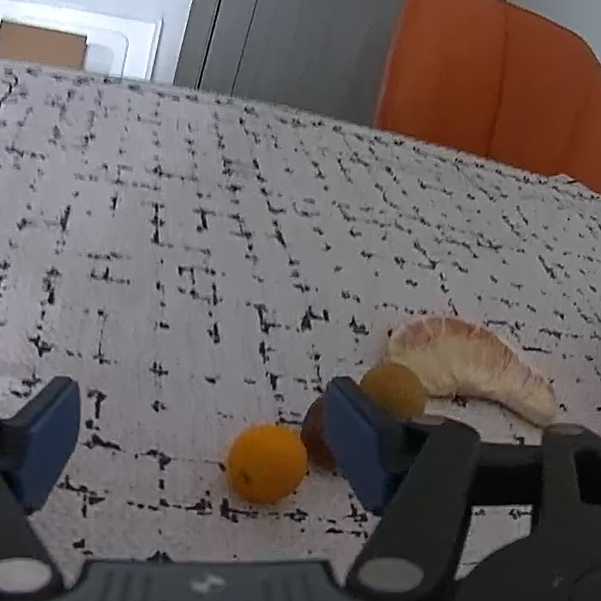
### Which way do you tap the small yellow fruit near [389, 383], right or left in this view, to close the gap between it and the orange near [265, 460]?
left

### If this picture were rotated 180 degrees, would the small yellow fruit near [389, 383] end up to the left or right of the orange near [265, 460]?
left

